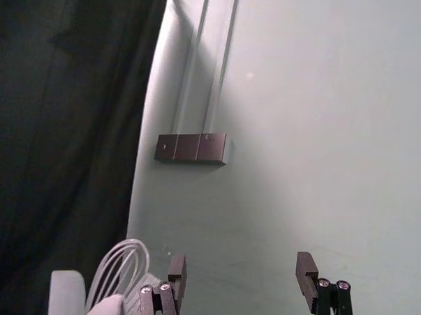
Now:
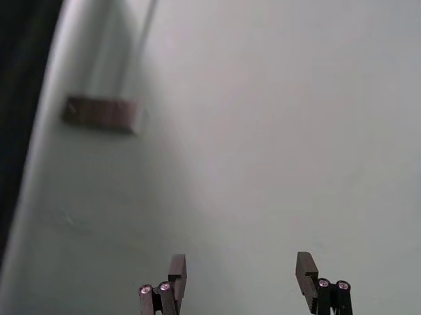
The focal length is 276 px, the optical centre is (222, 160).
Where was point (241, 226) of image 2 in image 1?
[350, 253]
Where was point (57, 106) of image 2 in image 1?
[150, 147]
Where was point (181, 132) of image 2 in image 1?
[270, 158]
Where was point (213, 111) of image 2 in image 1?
[301, 134]
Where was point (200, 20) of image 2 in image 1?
[275, 50]
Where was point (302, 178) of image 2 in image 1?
[417, 195]
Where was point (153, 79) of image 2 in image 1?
[235, 111]
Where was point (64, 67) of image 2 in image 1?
[154, 111]
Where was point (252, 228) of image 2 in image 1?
[363, 255]
